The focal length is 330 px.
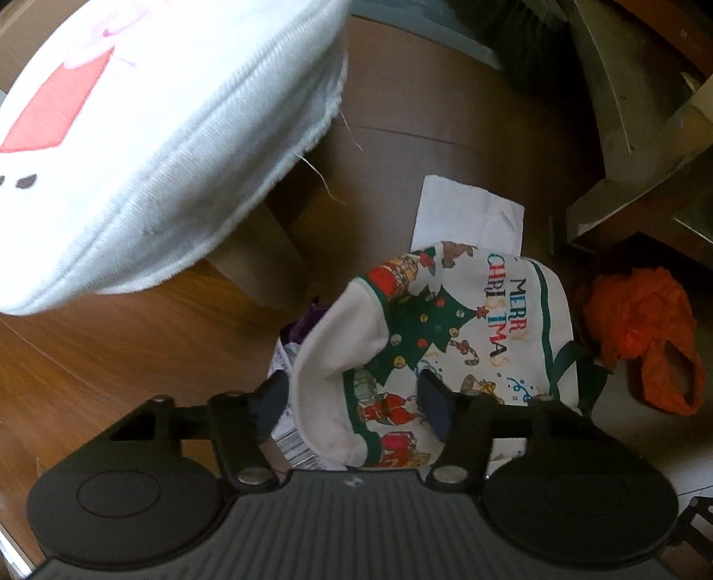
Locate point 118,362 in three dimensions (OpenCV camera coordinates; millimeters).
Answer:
(-218, 61, 254)

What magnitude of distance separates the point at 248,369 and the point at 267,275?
8.0 centimetres

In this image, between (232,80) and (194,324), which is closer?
(232,80)

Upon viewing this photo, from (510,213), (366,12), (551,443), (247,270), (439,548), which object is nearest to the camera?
(439,548)

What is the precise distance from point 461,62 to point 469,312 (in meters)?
0.281

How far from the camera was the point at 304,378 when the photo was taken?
5.33 inches

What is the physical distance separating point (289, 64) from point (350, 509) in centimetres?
11.7

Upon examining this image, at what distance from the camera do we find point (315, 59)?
91 mm

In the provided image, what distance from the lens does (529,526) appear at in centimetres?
4.0

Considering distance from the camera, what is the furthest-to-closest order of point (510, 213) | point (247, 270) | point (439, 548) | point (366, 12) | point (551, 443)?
point (366, 12), point (510, 213), point (247, 270), point (551, 443), point (439, 548)

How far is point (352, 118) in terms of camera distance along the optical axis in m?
0.272

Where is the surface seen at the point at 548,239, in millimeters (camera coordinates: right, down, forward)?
(166, -48, 243)

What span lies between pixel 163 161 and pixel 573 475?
12.9 centimetres

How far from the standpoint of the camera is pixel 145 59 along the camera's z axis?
0.293ft

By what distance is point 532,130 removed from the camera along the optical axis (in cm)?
25.9

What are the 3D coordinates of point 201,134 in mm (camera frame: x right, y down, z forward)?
(-43, -47, 81)

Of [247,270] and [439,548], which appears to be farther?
[247,270]

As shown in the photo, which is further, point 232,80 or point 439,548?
point 232,80

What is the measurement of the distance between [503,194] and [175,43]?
25.6cm

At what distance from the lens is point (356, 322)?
13.8 centimetres

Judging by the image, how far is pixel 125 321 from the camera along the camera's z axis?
0.853 ft

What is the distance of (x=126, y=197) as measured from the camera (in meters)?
0.080

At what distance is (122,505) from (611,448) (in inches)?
4.13
